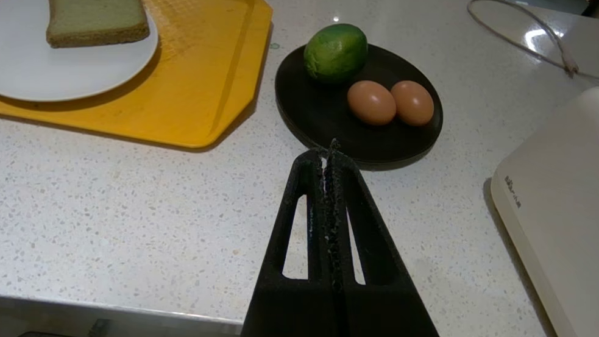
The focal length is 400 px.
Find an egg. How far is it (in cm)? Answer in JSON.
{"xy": [371, 100], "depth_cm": 42.9}
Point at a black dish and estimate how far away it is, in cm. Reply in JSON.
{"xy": [320, 119], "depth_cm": 44.7}
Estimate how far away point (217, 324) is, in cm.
32.2
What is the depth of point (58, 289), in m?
0.313
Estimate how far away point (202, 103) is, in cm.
44.2
